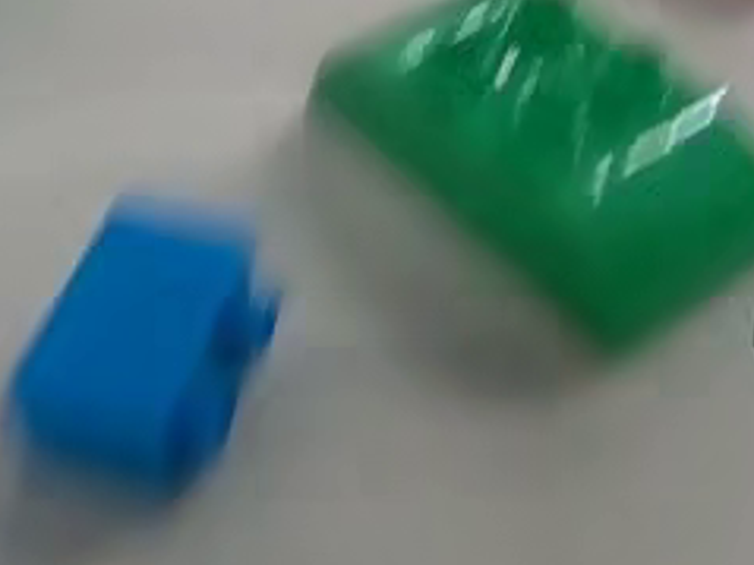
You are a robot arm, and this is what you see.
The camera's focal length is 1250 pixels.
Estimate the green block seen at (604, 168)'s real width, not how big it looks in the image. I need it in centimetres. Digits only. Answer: 3.5
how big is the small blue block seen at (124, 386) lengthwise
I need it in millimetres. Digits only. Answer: 34
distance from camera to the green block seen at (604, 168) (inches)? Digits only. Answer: 6.3
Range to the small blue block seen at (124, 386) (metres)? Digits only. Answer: 0.141
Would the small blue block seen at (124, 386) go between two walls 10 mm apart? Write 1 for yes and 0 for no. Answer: 0
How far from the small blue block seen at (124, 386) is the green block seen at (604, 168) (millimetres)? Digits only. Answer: 68
